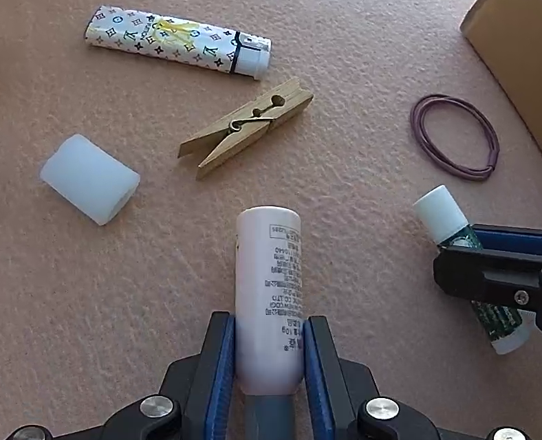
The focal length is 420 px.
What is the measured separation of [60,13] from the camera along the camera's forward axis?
0.549 ft

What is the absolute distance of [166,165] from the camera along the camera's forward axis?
14.8cm

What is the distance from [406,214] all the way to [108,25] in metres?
0.15

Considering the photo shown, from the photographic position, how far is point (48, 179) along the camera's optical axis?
126 millimetres

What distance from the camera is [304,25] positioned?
19.7 centimetres

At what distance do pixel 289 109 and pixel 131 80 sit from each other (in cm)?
6.6

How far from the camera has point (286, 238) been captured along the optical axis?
12.1cm

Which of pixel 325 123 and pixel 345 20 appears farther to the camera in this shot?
pixel 345 20

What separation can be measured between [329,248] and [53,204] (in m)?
0.10

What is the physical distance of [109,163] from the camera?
0.13 m

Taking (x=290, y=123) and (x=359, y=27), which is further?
(x=359, y=27)

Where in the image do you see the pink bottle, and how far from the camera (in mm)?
(268, 296), 112 mm

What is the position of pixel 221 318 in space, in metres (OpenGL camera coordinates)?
(-0.013, -0.027, -0.112)

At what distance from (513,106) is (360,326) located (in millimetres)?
170

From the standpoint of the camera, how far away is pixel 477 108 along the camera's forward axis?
0.658 ft

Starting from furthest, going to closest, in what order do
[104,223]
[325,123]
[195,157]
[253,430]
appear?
[325,123] > [195,157] > [104,223] > [253,430]

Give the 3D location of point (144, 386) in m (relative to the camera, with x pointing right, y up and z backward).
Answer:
(-0.038, -0.051, -0.117)

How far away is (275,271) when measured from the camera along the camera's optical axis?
11.5 cm
